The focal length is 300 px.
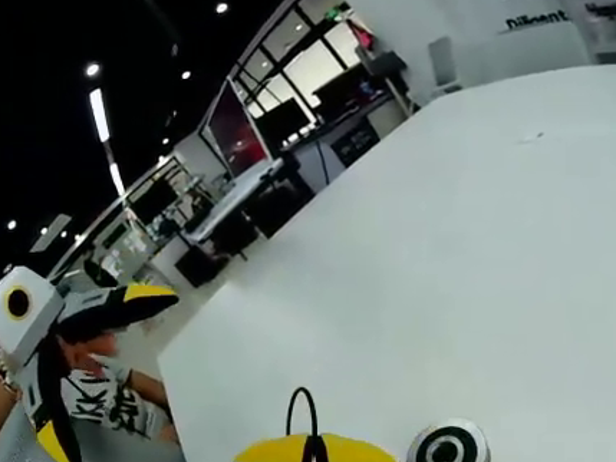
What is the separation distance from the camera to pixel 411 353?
0.19 meters

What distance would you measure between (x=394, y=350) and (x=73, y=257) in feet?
18.64

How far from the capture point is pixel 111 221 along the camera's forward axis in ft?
14.58

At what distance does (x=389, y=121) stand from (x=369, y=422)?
7.595 ft

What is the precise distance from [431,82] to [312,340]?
223.5 cm

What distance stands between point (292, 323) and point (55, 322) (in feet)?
0.81

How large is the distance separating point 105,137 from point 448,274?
152.31 inches

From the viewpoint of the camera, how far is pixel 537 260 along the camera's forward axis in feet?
0.61

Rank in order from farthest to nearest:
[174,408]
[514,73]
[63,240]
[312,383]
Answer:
[63,240], [514,73], [174,408], [312,383]

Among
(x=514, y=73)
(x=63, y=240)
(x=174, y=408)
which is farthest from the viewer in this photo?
(x=63, y=240)

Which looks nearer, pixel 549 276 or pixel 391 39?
pixel 549 276

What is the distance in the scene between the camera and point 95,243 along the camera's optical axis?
429.1 cm

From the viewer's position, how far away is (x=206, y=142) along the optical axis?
16.600ft

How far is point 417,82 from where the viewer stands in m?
2.02

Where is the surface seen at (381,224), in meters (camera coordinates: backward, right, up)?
(-0.389, 0.095, 0.010)

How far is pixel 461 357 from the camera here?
0.538 ft

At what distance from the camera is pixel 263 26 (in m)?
3.15

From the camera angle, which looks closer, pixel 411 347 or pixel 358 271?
pixel 411 347

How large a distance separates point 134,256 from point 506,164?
502.9cm

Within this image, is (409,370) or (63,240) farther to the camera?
(63,240)

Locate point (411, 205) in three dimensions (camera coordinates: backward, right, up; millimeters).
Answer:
(-385, 135, 36)

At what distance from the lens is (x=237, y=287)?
20.27 inches

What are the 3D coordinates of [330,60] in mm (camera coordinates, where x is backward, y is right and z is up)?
(-3078, 242, 1962)
